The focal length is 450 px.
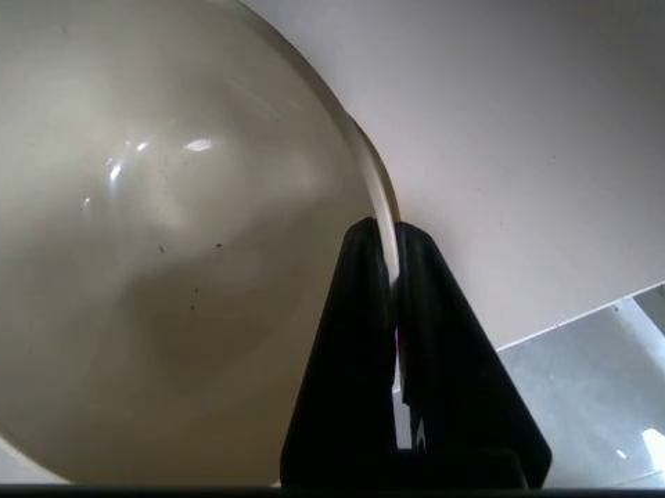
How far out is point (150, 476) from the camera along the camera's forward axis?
0.155 metres

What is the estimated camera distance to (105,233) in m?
0.185

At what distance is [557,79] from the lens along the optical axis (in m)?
0.187

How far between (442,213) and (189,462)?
139 mm

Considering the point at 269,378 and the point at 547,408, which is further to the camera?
the point at 547,408

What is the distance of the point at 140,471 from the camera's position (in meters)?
0.157

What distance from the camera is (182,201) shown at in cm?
18.7

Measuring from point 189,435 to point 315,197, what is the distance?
9.8 centimetres

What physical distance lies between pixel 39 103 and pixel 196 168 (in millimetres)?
54

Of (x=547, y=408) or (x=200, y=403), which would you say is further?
(x=547, y=408)

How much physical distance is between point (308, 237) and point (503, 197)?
87 millimetres

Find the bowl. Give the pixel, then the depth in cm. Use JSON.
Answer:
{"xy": [119, 206], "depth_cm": 18.6}

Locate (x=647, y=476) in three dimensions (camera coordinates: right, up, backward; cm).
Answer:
(35.7, -25.8, -49.5)

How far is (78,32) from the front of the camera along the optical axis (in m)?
0.142

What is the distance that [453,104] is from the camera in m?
0.204

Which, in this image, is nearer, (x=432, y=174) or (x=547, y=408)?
(x=432, y=174)

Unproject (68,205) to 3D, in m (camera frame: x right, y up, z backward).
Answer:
(-0.100, 0.017, -0.178)

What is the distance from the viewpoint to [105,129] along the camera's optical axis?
172 millimetres
